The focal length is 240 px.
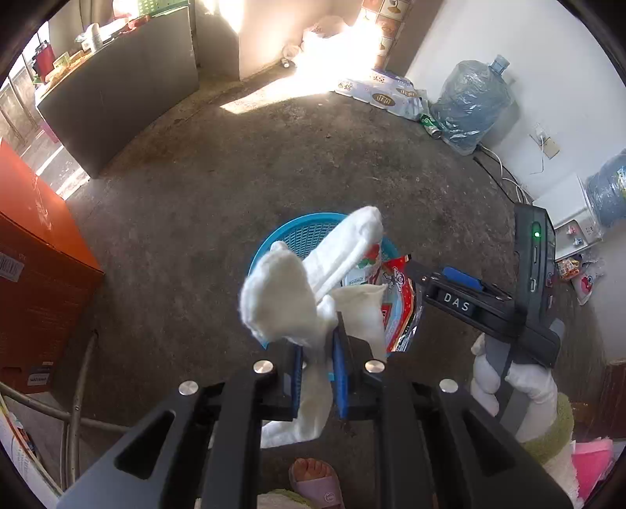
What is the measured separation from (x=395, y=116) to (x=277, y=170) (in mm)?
587

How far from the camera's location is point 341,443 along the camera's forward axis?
0.47 m

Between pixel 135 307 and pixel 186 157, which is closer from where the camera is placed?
pixel 135 307

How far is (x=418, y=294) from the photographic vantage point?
324mm

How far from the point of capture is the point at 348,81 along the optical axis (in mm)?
741

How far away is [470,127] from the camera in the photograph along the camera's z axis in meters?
0.71

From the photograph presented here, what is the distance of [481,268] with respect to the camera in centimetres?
67.6

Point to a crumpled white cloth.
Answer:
(282, 301)

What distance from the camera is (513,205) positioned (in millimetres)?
818

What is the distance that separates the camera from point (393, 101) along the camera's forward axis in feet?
2.51

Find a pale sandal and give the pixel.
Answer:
[317,481]

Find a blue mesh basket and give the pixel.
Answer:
(301, 231)

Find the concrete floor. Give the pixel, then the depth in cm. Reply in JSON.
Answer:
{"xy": [219, 204], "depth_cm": 58.4}

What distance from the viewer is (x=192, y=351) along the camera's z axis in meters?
0.47

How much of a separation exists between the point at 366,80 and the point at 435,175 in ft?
1.55

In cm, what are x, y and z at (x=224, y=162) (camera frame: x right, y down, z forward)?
(-25.5, -29.6, 62.3)

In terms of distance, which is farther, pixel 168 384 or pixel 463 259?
pixel 463 259

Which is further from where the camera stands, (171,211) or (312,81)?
(312,81)

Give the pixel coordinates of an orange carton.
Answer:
[42, 266]

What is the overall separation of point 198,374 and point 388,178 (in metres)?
0.76

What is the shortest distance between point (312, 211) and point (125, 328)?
579 millimetres

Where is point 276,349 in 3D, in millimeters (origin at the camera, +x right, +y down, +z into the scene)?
(-14, 33, 89)
